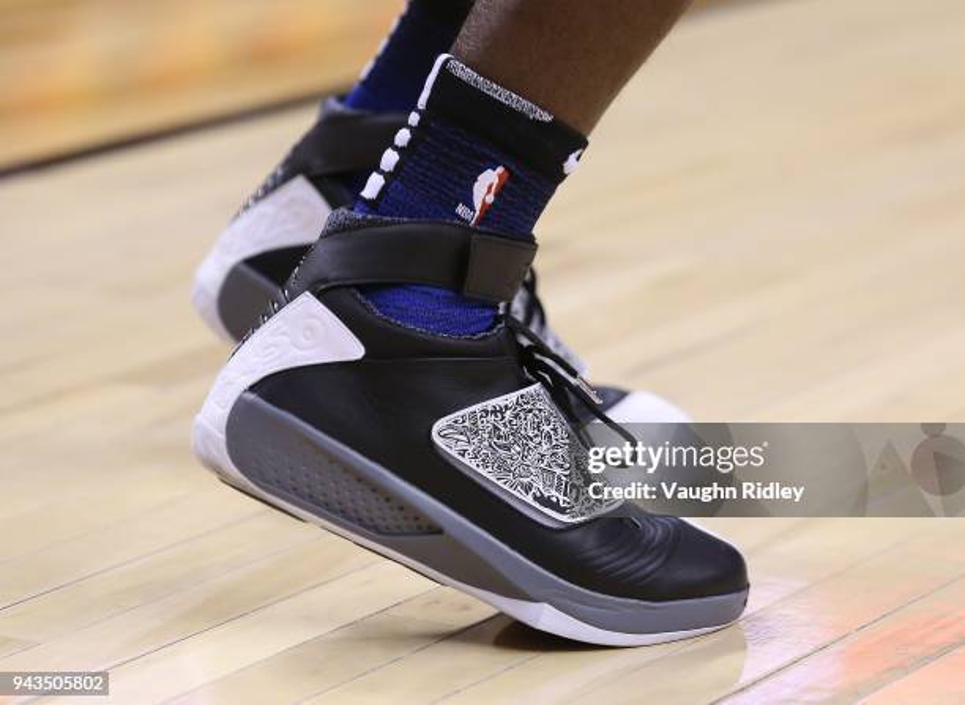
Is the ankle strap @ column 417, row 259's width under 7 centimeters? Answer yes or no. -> yes
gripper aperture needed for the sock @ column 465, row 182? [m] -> ~0.090 meters
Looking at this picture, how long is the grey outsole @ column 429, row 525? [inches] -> ~11.3 inches
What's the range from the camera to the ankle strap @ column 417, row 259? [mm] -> ~1517 millimeters
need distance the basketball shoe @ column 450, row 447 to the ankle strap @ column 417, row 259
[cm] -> ~10.4 centimeters
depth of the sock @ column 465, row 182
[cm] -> ~151.5 centimeters
